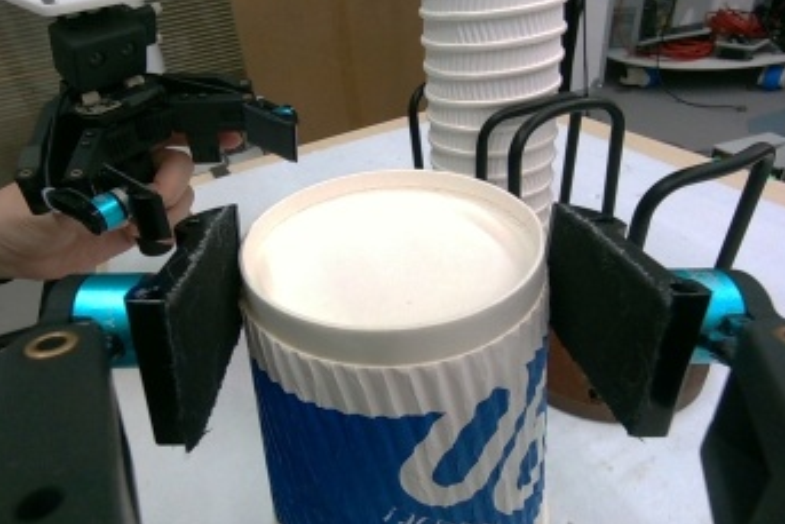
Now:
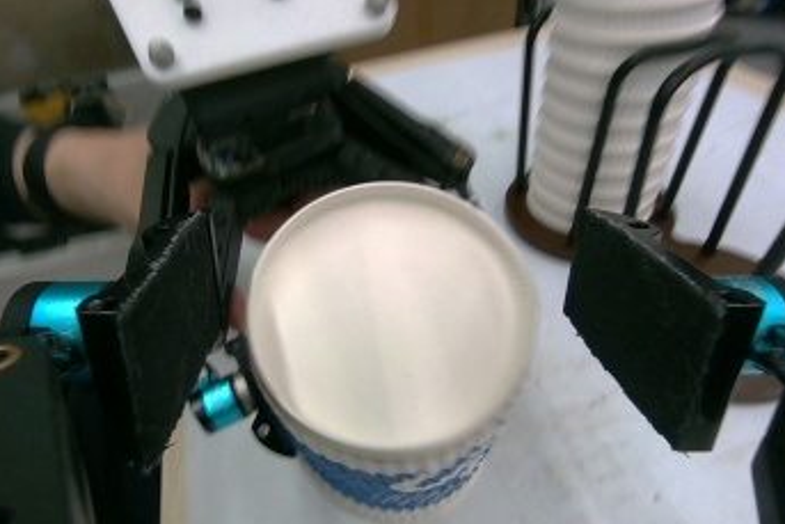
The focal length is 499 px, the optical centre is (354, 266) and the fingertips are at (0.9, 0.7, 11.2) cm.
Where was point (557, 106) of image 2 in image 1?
[443, 165]
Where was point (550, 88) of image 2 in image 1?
[435, 150]
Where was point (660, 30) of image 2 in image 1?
[513, 94]
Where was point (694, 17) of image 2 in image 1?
[540, 81]
